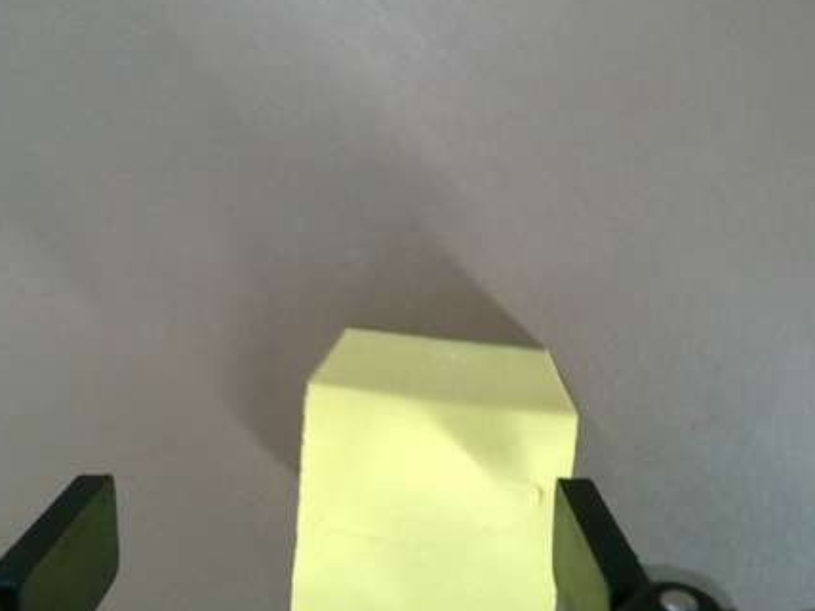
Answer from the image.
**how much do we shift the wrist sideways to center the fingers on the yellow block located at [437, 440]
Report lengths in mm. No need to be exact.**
right 23 millimeters

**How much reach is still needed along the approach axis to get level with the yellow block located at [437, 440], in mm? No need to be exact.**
6 millimeters

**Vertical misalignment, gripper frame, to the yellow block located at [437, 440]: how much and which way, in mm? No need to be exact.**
up 16 millimeters

